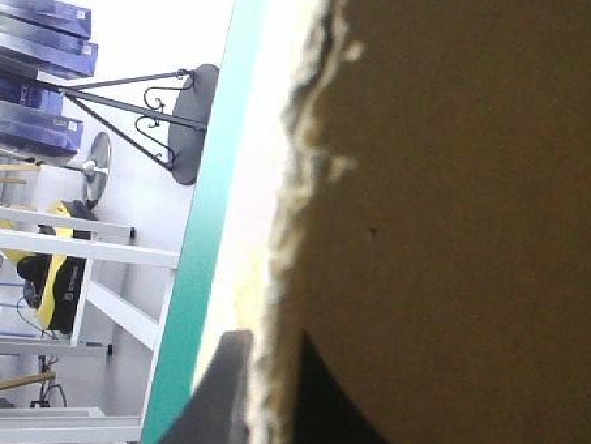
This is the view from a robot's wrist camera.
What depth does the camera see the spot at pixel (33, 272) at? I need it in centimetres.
approx. 416.8 cm

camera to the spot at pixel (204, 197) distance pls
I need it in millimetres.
approx. 587 mm

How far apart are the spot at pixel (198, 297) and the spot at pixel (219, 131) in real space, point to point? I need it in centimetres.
approx. 15.0 cm

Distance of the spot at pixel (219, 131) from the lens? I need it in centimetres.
approx. 58.0 cm

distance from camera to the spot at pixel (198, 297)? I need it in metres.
approx. 0.564 m

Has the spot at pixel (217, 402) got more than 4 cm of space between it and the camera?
yep

